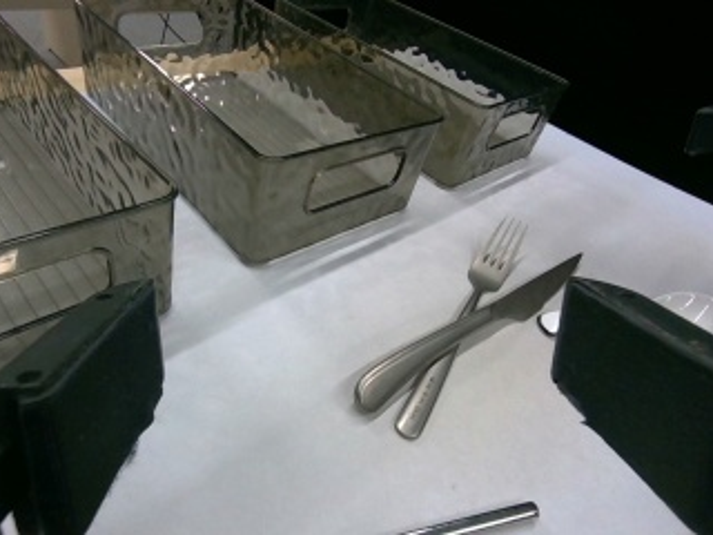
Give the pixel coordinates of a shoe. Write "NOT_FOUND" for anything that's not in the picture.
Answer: NOT_FOUND
